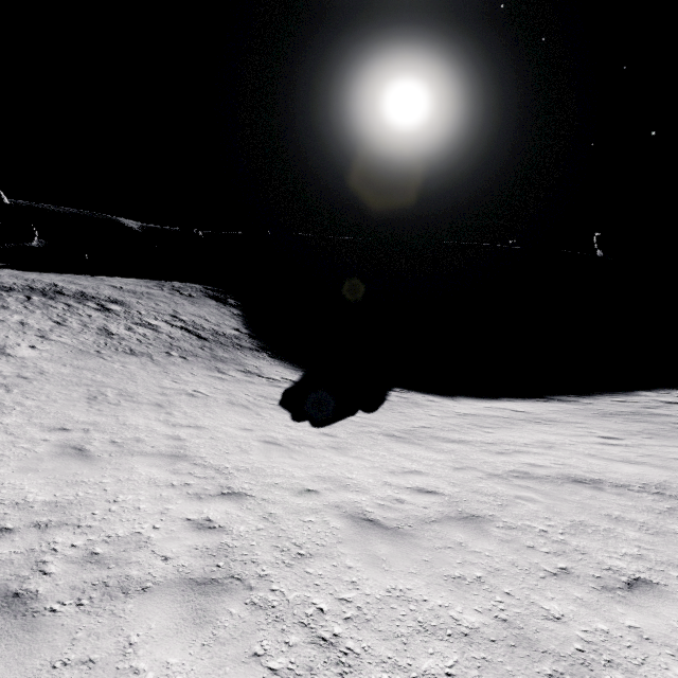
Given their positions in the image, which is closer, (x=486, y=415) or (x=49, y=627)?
(x=49, y=627)

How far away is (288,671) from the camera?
8.96ft

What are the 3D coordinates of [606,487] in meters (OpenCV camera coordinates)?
(6.02, 3.35, 7.62)

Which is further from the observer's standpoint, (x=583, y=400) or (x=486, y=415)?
(x=583, y=400)

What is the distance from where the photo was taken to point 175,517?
4.75 m

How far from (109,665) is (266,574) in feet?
5.00

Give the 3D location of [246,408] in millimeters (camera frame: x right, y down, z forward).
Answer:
(-3309, 2477, 12102)

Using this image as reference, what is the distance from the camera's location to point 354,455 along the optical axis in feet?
29.2

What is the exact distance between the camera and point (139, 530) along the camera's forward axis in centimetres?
436

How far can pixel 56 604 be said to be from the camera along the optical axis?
123 inches

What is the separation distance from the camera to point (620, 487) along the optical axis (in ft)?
25.1

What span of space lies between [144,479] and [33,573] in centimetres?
245

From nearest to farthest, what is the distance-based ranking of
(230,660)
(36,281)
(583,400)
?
(230,660)
(583,400)
(36,281)

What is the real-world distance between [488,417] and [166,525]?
13236 millimetres

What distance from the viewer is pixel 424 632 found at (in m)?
3.24

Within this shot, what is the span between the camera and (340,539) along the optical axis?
4691mm

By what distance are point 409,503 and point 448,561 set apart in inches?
68.6

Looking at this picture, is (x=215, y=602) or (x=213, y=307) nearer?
(x=215, y=602)

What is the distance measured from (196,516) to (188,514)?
139 millimetres

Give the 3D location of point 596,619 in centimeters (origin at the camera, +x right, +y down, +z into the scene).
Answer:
(280, 304, 368)

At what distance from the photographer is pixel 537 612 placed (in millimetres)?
3682

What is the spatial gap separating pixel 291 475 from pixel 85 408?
643cm

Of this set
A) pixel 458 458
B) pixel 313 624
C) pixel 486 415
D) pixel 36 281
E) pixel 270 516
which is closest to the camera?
pixel 313 624
